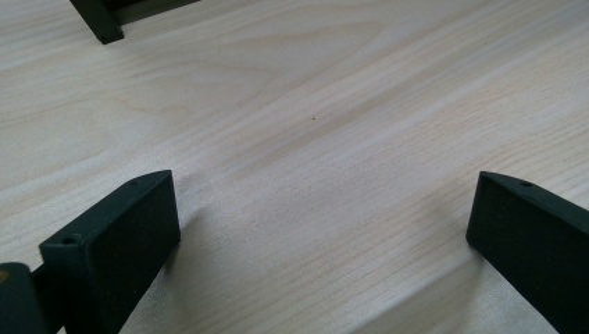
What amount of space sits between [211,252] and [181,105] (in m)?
0.09

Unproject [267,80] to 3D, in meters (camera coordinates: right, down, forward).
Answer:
(-0.015, -0.052, 0.181)

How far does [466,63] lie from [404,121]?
6.6 centimetres

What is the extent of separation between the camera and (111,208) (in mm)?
73

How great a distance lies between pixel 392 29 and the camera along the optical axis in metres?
0.20

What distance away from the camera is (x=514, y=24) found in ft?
0.68

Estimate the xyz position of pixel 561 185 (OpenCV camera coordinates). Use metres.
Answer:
(0.133, 0.010, 0.148)

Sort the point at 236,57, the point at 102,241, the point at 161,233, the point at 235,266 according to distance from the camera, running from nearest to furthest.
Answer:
the point at 102,241 → the point at 161,233 → the point at 235,266 → the point at 236,57

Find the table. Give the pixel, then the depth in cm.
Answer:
(292, 105), 17.2 cm

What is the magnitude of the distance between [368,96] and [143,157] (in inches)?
5.06

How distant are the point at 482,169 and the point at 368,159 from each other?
5.8 cm

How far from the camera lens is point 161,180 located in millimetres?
88

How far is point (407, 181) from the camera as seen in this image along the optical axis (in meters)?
0.15

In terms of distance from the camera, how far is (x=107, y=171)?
0.15 metres

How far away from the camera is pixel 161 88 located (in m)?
0.18

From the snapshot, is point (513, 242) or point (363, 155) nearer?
point (513, 242)

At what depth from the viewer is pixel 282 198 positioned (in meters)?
0.14

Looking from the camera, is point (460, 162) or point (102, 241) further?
point (460, 162)
